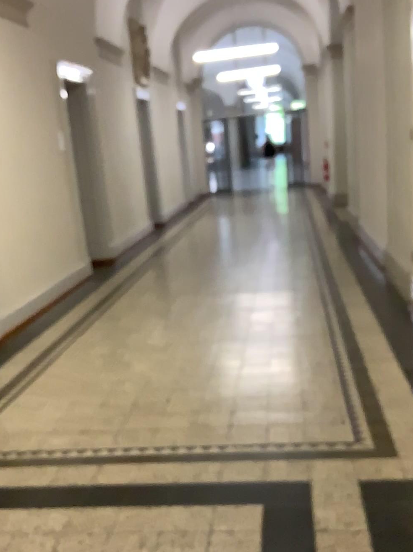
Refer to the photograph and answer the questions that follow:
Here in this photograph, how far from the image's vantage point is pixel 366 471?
9.79ft

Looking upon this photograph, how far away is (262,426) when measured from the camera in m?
3.55

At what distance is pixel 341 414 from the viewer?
11.9 feet

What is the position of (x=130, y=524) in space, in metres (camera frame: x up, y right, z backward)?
(-1.02, -0.31, -2.71)

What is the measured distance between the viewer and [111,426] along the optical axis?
3.72 metres

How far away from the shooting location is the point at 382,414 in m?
3.58

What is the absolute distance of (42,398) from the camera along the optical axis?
13.9 feet

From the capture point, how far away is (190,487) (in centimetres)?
298

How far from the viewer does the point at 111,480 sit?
3.10m

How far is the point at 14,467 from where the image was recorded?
3.32 metres
